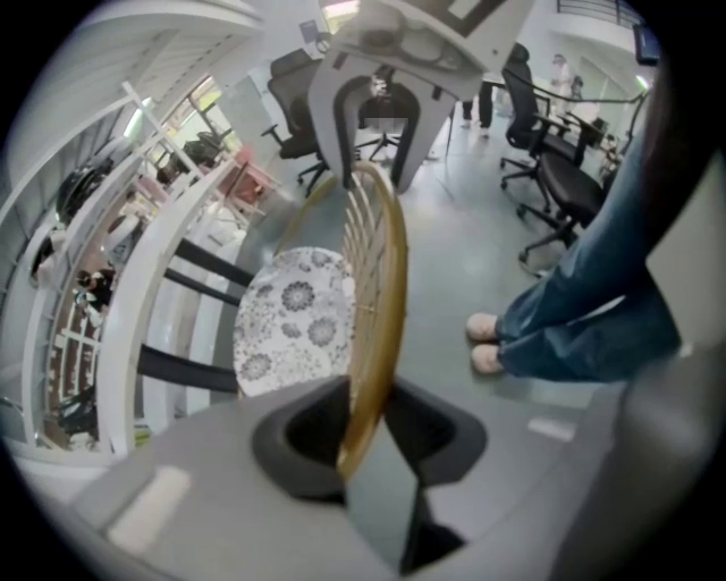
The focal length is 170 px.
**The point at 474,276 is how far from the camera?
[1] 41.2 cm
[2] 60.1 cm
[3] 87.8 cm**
3

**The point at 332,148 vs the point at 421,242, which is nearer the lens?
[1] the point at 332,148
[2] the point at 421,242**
1

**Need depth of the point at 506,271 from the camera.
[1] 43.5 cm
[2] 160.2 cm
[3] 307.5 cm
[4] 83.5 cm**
4

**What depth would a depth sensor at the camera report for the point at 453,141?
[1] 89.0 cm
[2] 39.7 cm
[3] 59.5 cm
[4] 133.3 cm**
4

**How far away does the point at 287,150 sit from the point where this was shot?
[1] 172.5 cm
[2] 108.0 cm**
2

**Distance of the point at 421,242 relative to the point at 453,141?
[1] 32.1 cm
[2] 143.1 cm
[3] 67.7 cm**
2

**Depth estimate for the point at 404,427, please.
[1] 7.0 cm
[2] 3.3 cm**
1

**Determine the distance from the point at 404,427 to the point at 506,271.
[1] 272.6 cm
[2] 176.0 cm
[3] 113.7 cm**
3

